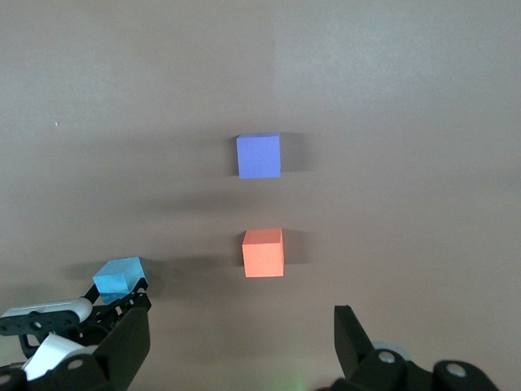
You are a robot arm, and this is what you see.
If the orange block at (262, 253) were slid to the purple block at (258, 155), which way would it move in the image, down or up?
Up
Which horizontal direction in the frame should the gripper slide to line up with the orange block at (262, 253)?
Right
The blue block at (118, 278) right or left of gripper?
Left
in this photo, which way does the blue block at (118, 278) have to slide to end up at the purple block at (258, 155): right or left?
Right
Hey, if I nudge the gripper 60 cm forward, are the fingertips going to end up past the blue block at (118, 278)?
Yes
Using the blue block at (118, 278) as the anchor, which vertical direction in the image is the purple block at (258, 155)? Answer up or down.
Up
